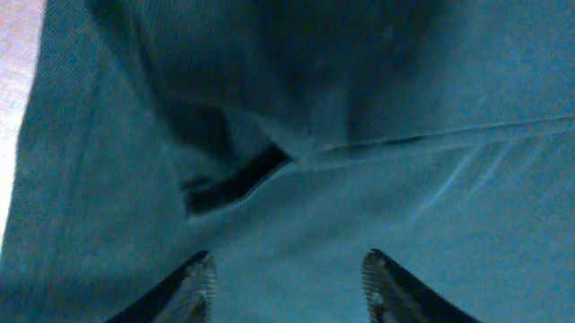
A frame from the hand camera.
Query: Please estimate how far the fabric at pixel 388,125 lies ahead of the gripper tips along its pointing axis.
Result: Something like 6.4 centimeters.
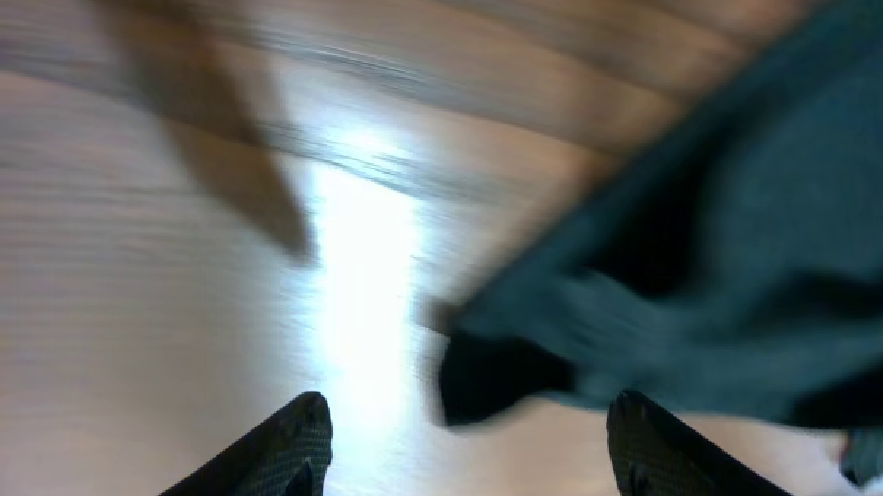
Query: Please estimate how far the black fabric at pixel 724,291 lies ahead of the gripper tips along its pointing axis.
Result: Something like 5.6 centimeters.
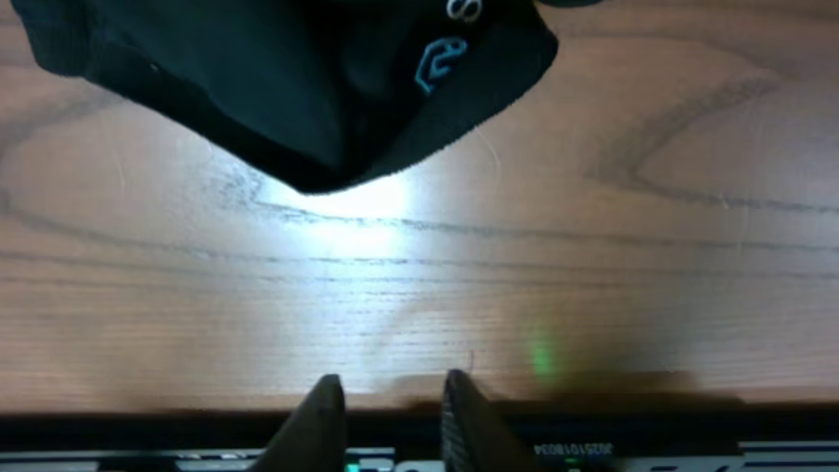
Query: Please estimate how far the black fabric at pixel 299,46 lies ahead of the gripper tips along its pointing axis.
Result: Something like 5.3 centimeters.
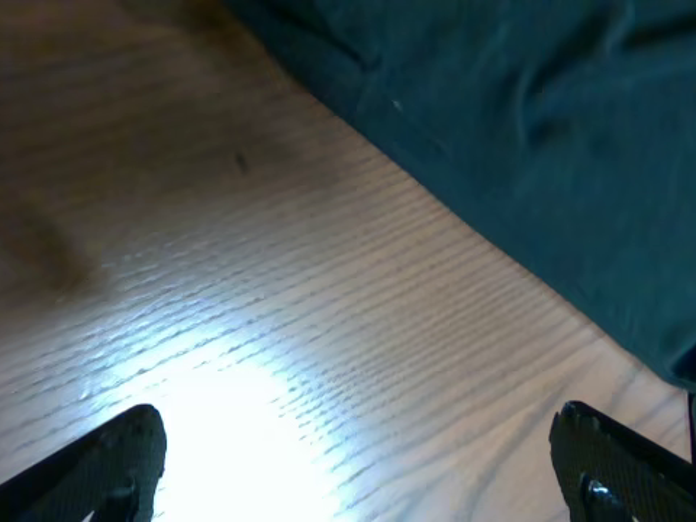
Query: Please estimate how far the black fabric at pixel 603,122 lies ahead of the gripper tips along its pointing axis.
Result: Something like 14.2 centimeters.
